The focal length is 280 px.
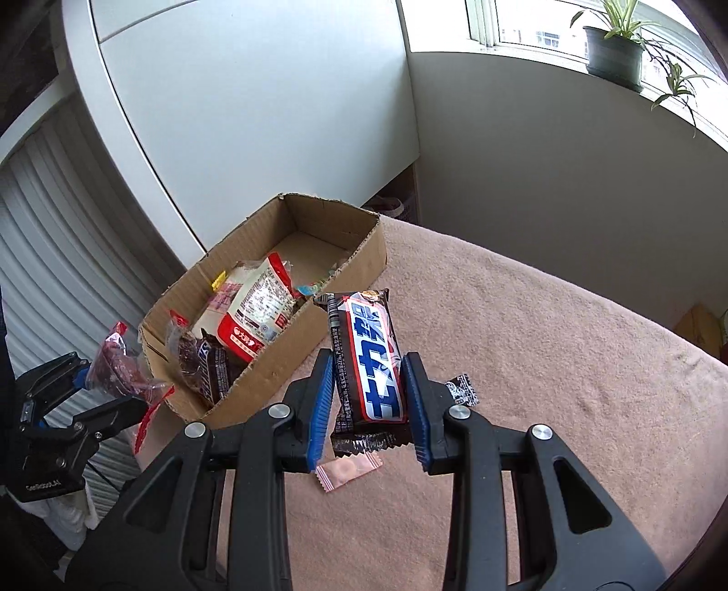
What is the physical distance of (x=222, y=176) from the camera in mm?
342

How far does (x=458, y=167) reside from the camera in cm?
68.7

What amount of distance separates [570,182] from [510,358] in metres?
0.555

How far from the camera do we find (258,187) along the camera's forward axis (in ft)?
1.310

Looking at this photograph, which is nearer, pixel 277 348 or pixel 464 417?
pixel 464 417

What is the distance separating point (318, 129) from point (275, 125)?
0.311ft

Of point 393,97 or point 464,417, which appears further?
point 393,97

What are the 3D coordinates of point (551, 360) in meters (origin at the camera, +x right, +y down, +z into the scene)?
(0.163, 0.065, 0.200)

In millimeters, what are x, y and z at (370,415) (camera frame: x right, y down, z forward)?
(2, 48, 97)

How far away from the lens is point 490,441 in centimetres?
6.4

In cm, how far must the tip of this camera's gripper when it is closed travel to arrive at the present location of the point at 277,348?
10.3

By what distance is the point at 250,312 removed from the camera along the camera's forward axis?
0.227m

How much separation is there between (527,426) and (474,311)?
118 mm

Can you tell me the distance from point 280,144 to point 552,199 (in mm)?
628

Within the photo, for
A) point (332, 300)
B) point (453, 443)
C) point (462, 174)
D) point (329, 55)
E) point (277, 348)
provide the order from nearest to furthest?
point (453, 443)
point (332, 300)
point (277, 348)
point (329, 55)
point (462, 174)

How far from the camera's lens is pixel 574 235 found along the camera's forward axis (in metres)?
0.578

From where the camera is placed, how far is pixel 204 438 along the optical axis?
2.38 inches

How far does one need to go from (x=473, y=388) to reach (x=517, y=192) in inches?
24.12

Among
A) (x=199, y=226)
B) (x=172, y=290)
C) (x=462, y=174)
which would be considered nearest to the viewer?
(x=172, y=290)

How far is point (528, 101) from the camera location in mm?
434

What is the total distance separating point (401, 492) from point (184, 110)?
464 millimetres

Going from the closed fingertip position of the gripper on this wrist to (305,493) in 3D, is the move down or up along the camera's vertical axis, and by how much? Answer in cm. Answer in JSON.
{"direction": "down", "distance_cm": 12.3}

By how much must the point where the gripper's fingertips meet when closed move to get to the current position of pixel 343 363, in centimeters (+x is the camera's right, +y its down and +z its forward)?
(-1.0, -0.5, -1.9)

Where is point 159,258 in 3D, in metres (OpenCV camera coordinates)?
(-0.374, -0.051, 0.406)

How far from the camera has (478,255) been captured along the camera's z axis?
290mm

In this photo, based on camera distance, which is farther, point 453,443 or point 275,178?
point 275,178

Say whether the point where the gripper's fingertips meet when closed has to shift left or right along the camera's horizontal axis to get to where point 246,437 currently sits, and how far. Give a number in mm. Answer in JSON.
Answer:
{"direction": "left", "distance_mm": 34}
